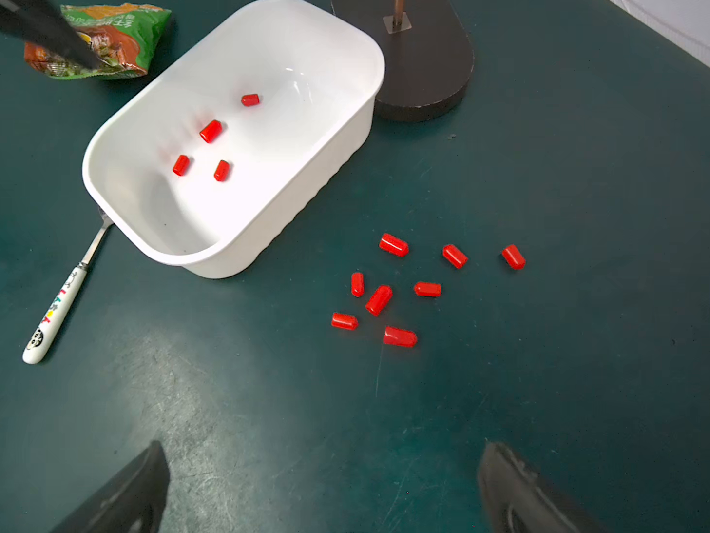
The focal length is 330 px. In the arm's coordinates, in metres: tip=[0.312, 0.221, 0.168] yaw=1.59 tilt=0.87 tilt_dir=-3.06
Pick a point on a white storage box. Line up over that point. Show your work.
White storage box: at (283, 50)
Where the gripper would land: (333, 448)
Offset right in the picture ≈ -0.045 m
Offset up in the picture ≈ 0.340 m
Picture right, in the arm's axes = (cos(yaw), sin(yaw)) = (cos(1.59), sin(1.59)) = (-0.019, 1.000)
Picture up, in the arm's axes = (-sin(yaw), cos(yaw)) = (-1.000, -0.019)
Move = offset right × picture right + offset up × picture up = -0.045 × (-0.019, 1.000) + 0.340 × (-1.000, -0.019) = (-0.339, -0.051) m
Target = tip + move = (0.312, 0.221) + (-0.339, -0.051) = (-0.027, 0.170) m
Distance to move = √((-0.339)² + (-0.051)²) = 0.343 m
Lined up to begin with (within 0.02 m)? 0.343 ≥ 0.02, so no
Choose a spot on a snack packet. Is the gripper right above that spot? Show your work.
Snack packet: at (121, 30)
Where the gripper would land: (333, 448)
Offset right in the picture ≈ -0.218 m
Offset up in the picture ≈ 0.370 m
Picture right, in the arm's axes = (cos(yaw), sin(yaw)) = (cos(1.59), sin(1.59)) = (-0.019, 1.000)
Picture up, in the arm's axes = (-sin(yaw), cos(yaw)) = (-1.000, -0.019)
Move = offset right × picture right + offset up × picture up = -0.218 × (-0.019, 1.000) + 0.370 × (-1.000, -0.019) = (-0.366, -0.225) m
Target = tip + move = (0.312, 0.221) + (-0.366, -0.225) = (-0.054, -0.004) m
Distance to move = √((-0.366)² + (-0.225)²) = 0.430 m
Lined up (within 0.02 m)? 0.430 ≥ 0.02, so no
